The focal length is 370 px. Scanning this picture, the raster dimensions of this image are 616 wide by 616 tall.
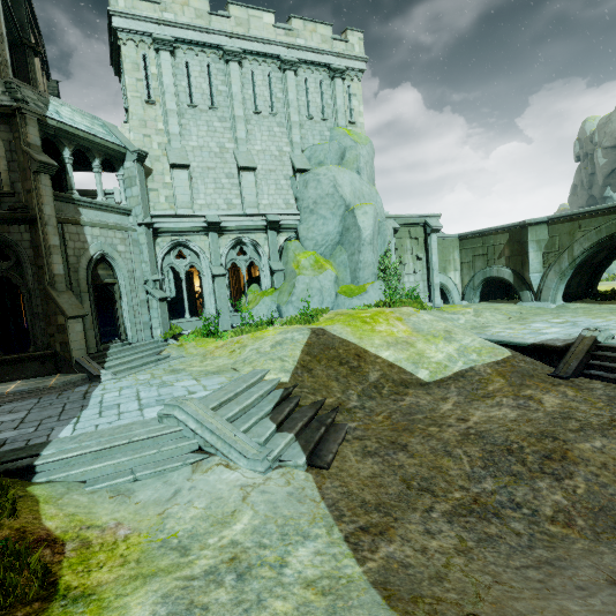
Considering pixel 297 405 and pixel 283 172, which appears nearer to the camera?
pixel 297 405

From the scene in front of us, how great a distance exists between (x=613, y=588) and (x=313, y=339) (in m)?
10.1

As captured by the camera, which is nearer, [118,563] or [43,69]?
[118,563]

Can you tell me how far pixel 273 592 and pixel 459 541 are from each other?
2.88 metres

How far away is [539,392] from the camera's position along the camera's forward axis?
10.2m

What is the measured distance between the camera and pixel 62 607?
3502 millimetres

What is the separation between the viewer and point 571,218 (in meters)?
20.3

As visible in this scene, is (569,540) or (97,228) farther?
(97,228)

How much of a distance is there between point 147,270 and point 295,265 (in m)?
7.31

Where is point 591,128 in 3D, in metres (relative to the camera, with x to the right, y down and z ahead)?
(43.27, -27.43, 60.28)

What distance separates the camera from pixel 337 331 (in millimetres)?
14261

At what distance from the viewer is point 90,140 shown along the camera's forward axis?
47.7 feet

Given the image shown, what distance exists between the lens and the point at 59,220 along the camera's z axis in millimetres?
12951

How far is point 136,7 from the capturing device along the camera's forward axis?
17020 millimetres

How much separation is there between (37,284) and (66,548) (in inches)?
418

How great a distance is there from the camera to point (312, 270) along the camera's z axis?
19.3m

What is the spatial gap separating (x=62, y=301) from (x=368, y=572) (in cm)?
1252

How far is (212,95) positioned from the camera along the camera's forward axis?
19.0 m

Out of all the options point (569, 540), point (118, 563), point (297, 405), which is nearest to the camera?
point (118, 563)

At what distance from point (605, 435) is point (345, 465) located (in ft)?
17.1

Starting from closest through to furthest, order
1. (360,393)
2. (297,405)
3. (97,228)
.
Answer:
(297,405) → (360,393) → (97,228)

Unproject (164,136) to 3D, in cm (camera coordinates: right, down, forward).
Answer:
(-699, -828, 1774)

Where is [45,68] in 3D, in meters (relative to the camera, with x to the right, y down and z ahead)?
(-17.55, -15.96, 24.09)
